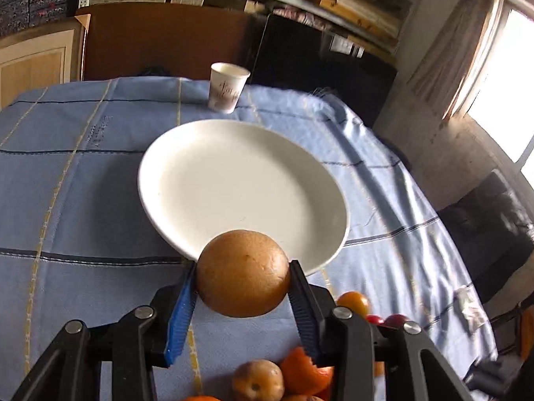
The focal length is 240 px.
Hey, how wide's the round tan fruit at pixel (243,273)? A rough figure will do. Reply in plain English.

Around 43 mm across.

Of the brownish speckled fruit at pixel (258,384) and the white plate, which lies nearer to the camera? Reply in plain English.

The brownish speckled fruit, by the look of it.

